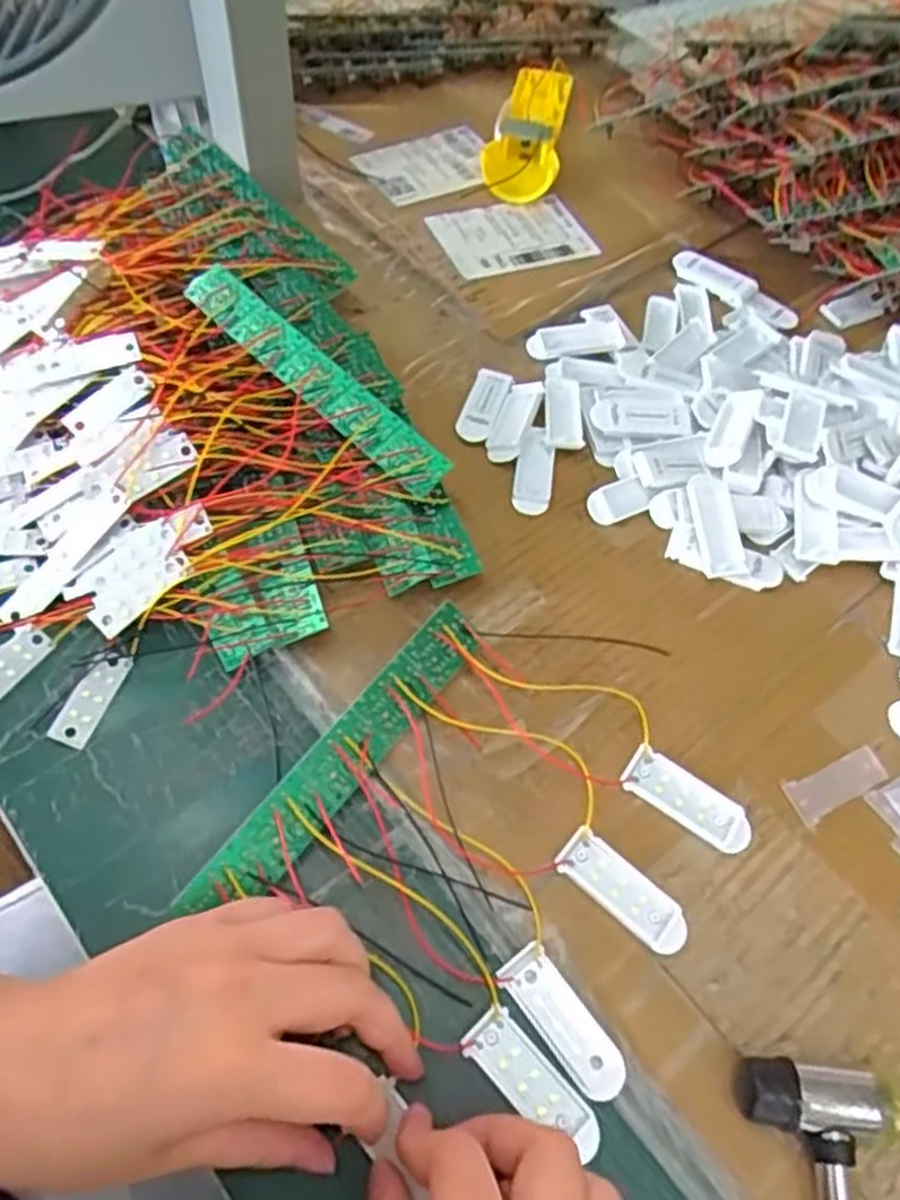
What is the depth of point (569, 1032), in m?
0.32
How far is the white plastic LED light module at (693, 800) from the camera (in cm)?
36.3
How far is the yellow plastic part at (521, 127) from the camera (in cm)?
60.6
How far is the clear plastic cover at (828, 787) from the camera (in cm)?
37.0
